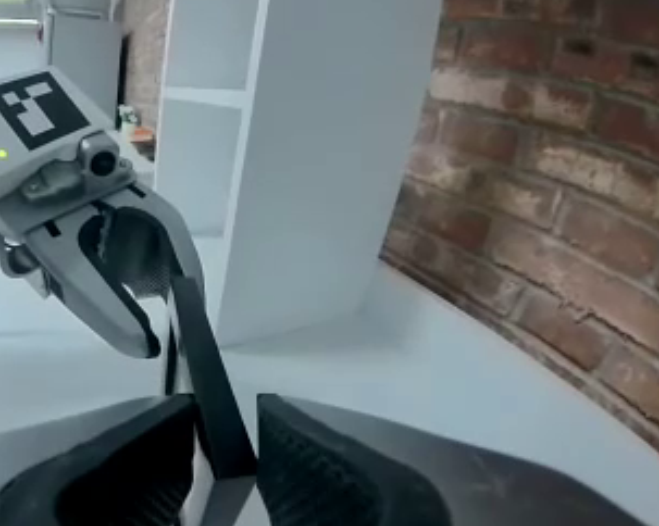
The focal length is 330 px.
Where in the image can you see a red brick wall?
(657, 161)

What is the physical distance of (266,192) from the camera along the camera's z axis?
28.3 cm

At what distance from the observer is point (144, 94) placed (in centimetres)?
149.6

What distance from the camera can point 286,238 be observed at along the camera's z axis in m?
0.325

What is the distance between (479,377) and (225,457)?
0.343 m

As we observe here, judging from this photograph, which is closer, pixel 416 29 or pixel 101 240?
pixel 101 240

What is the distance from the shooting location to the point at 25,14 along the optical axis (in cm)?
237.4

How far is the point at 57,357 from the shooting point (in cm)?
25.0

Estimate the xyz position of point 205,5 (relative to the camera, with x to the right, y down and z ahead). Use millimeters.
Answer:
(-157, -379, 373)

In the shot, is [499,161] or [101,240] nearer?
[101,240]

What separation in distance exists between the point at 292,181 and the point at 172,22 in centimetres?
32.5

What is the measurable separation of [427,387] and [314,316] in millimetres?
158

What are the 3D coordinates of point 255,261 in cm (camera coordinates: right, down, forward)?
(-7.0, -0.1, 31.2)

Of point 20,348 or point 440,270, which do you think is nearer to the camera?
point 20,348

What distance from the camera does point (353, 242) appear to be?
1.320ft

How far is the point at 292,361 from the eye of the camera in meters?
0.356

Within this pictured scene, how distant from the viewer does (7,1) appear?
6.943 ft

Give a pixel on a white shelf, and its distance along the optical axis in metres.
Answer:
(288,72), 0.243 metres

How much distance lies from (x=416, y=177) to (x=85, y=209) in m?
0.446
